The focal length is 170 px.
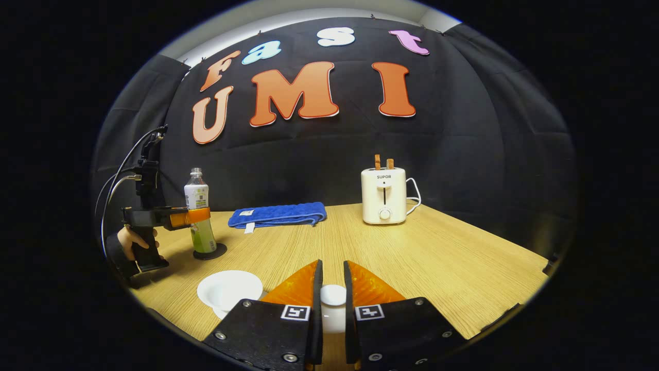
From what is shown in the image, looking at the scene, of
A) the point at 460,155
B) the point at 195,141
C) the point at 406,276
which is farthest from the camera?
the point at 195,141

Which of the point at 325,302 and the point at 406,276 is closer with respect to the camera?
the point at 325,302

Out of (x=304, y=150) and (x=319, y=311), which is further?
(x=304, y=150)

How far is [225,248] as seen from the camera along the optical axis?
0.333m

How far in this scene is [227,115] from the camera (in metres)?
0.626

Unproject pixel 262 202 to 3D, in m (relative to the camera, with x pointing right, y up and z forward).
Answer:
(-0.311, -0.066, 0.703)

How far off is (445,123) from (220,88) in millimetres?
1198

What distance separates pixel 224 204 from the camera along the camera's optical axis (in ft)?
2.351

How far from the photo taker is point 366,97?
0.580 m

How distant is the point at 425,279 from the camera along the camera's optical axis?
185 millimetres

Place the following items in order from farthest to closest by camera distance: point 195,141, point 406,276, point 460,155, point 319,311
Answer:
point 195,141 → point 460,155 → point 406,276 → point 319,311

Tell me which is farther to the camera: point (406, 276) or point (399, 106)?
point (399, 106)

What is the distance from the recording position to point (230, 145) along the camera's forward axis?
2.143 ft

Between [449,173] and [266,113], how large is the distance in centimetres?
86.7

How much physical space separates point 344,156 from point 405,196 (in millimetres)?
318

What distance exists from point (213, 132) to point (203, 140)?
0.304ft

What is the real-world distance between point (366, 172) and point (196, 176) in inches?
17.21

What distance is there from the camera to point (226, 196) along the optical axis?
70.6cm

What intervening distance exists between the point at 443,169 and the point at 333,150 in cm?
49.9

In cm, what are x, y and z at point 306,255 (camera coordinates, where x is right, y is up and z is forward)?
(-5.0, -15.8, 31.7)

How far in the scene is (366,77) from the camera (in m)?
0.555

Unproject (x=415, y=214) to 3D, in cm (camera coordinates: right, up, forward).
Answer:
(28.5, -9.6, 49.5)

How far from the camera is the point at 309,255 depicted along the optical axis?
318 mm
